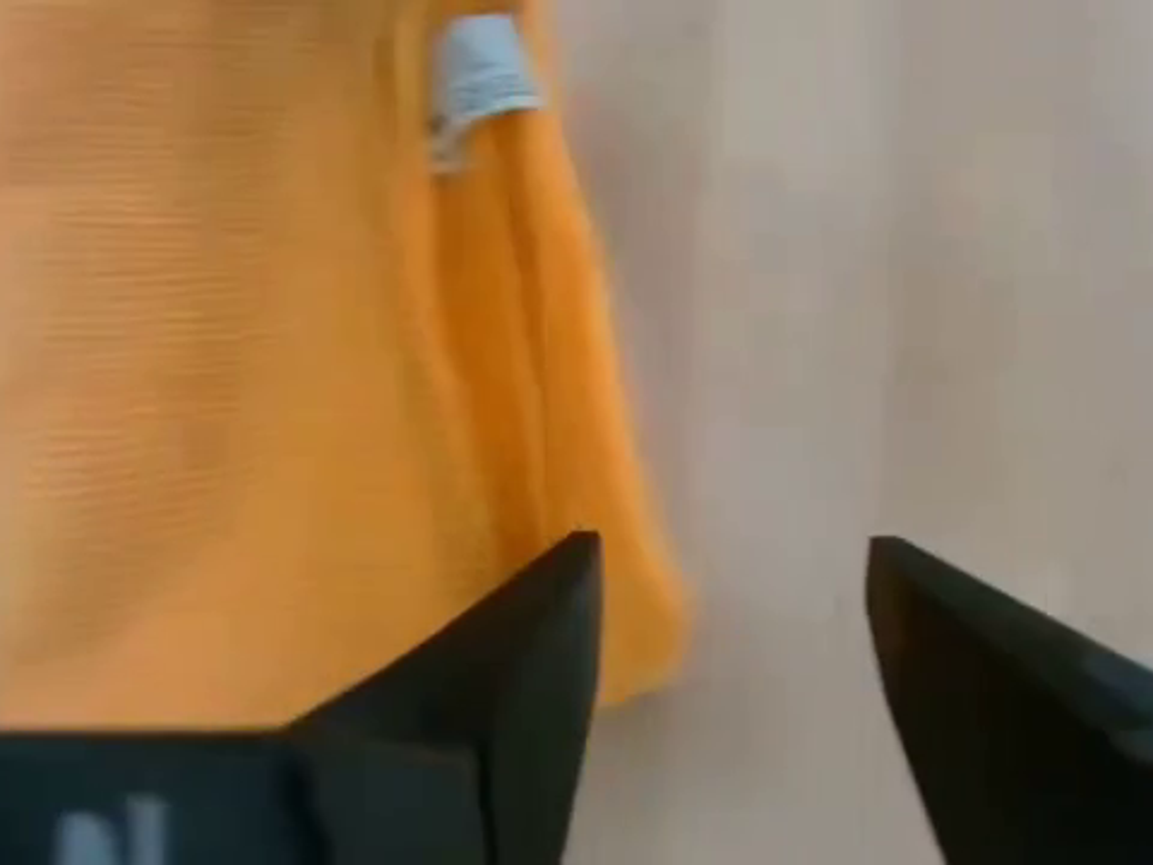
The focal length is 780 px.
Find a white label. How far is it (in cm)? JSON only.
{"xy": [484, 82], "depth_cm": 13.3}
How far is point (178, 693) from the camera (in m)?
0.127
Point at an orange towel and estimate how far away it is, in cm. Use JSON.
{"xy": [291, 404], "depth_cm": 13.6}
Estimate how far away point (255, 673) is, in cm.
13.0
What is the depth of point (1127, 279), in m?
0.199
